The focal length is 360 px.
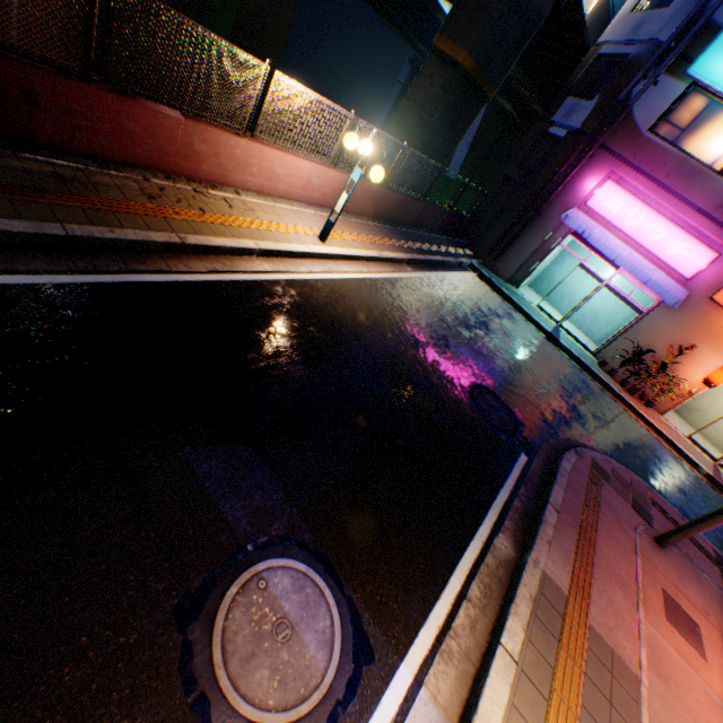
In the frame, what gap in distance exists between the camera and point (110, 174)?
18.1 feet

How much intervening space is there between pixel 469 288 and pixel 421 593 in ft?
36.4

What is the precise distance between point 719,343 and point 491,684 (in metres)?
15.5

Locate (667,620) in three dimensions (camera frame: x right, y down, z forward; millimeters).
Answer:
(4408, 3740, 5215)

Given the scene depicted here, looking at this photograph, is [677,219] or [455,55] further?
[677,219]

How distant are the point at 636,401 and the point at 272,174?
48.9 feet

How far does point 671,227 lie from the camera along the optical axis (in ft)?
42.1

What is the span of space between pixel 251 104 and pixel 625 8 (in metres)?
17.2

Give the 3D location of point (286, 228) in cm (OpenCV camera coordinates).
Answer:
(-158, -279, 759)

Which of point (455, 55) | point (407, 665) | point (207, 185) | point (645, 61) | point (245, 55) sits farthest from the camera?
point (645, 61)

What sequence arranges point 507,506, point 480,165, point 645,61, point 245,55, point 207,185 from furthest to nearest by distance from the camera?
1. point 480,165
2. point 645,61
3. point 207,185
4. point 245,55
5. point 507,506

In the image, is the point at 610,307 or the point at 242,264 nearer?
the point at 242,264

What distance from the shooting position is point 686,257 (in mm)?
12758

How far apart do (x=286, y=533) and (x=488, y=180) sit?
46292 mm

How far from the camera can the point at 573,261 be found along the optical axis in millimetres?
17484

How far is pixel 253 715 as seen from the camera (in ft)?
7.89

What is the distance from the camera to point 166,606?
2557 mm

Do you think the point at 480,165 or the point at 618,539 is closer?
the point at 618,539

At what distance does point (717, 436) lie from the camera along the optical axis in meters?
15.7

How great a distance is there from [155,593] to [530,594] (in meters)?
3.90

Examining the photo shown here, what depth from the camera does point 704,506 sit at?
10227 millimetres

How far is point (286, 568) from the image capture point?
3.15 metres

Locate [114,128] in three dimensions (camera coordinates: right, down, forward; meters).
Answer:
(-3.68, -3.48, 5.39)
